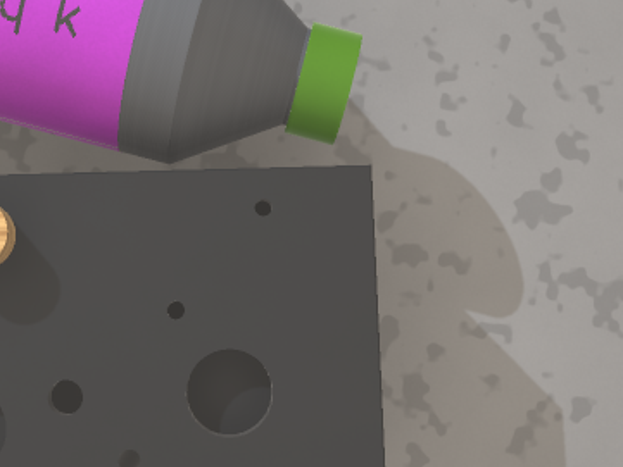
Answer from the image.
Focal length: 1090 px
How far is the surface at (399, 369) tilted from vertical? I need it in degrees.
About 90°.
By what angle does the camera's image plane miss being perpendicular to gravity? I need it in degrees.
About 7°.
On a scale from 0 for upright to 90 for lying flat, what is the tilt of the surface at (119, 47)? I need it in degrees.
About 70°.
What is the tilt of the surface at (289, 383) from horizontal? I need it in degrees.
About 0°.
